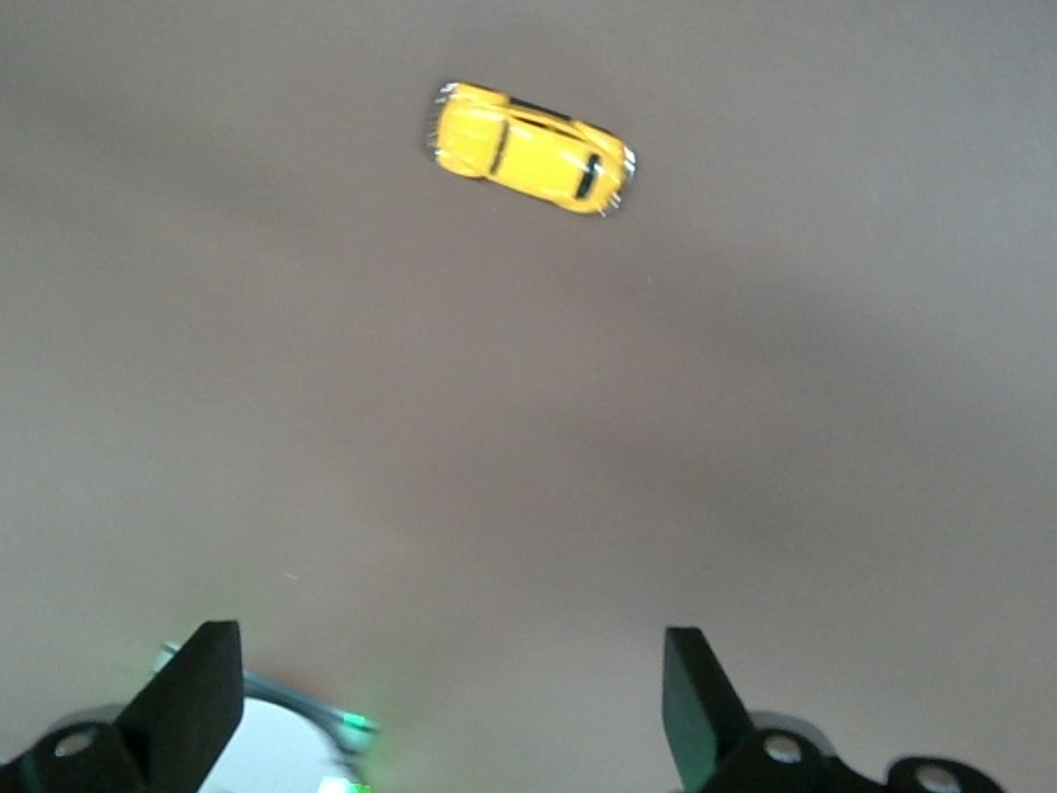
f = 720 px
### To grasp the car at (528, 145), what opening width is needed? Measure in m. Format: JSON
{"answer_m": 0.043}

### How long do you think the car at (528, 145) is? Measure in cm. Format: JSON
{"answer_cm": 10.8}

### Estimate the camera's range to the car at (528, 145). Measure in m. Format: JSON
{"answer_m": 0.376}

